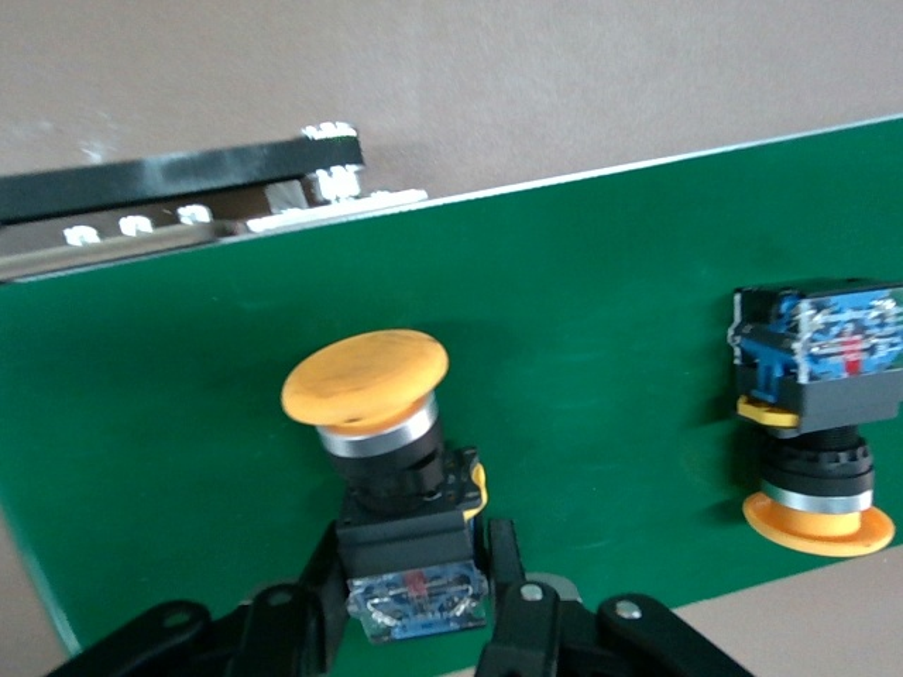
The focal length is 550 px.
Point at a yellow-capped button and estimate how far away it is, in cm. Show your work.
Pixel: (380, 422)
Edges: (285, 411), (447, 357)
Span in the image = √((447 - 285)² + (411 - 357)²) = 171 px
Actual span ≈ 3.9 cm
Distance = focal length · actual span / span in the image = 550 · 3.9 / 171 = 12.5 cm
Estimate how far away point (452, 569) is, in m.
0.14
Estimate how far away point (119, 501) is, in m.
0.15
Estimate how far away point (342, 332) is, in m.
0.15
